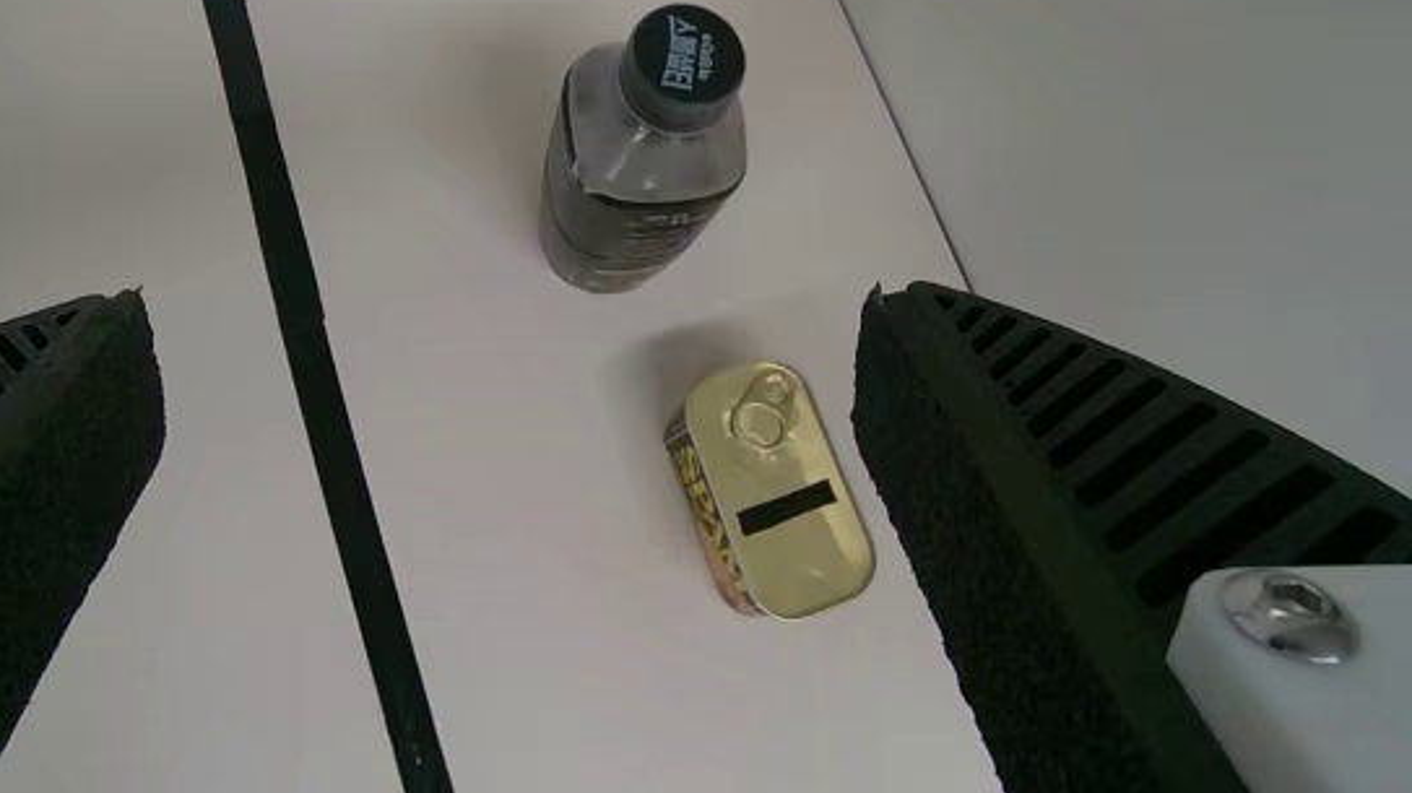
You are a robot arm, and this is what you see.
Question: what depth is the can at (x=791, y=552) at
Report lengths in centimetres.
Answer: 40.0cm

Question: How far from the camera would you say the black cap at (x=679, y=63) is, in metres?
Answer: 0.331m

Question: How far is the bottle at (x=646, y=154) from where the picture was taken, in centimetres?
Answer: 35.3cm

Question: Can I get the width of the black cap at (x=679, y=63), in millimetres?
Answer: 38mm

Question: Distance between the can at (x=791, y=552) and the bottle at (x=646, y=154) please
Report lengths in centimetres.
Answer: 17.0cm

